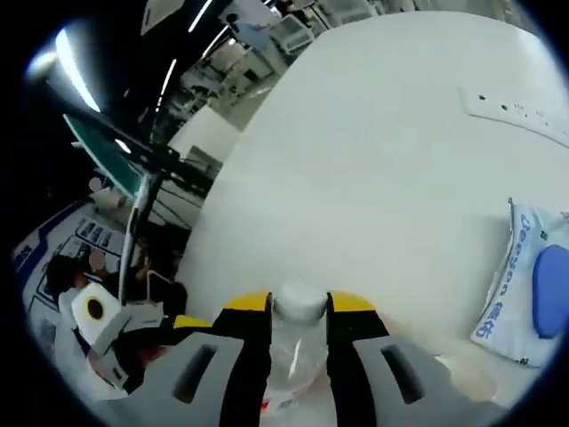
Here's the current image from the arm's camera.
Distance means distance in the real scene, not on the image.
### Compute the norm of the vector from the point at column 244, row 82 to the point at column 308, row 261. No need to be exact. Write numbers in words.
four hundred sixty-four centimetres

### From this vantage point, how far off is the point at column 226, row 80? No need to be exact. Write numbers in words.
three hundred forty-four centimetres

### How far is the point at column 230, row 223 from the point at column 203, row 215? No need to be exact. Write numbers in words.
thirteen centimetres

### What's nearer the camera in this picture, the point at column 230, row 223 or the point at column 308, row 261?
the point at column 308, row 261

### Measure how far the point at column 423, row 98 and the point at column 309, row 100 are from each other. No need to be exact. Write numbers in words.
twenty-one centimetres

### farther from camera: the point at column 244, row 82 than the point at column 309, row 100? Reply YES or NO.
YES

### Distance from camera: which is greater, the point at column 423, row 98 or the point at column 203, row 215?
the point at column 203, row 215

